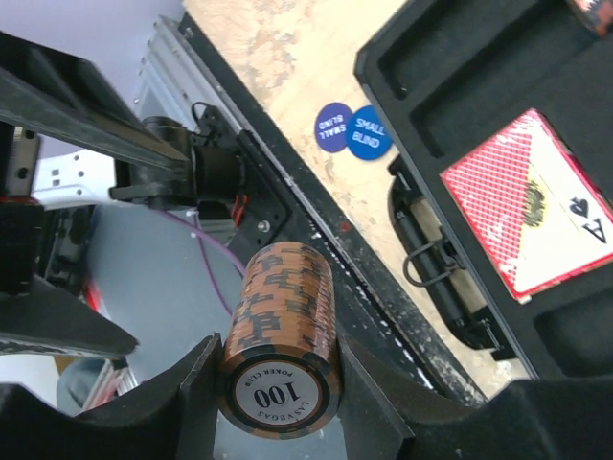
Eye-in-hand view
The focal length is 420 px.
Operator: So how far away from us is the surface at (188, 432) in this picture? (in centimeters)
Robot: 7.4 centimeters
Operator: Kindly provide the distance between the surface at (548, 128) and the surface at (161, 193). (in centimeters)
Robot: 31.1 centimeters
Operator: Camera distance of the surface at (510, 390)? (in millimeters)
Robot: 36 millimeters
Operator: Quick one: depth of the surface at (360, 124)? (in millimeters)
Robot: 382 millimeters
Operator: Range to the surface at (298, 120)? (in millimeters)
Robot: 441 millimeters
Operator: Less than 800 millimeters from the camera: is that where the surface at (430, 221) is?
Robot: yes
